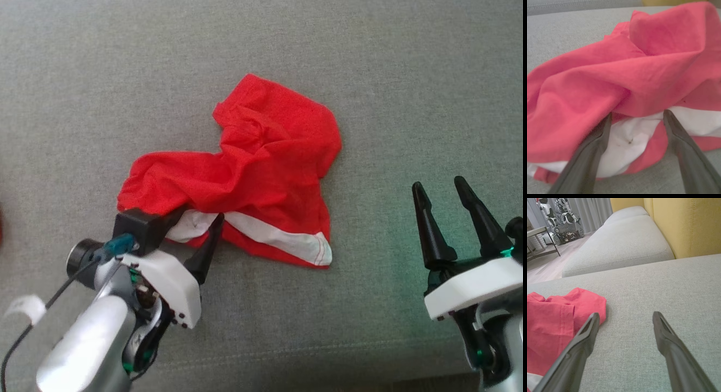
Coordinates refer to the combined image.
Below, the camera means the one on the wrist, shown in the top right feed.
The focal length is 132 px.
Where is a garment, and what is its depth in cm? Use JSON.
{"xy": [626, 78], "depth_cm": 7.7}
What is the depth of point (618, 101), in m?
0.09
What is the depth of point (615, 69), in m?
0.08
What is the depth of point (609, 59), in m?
0.10
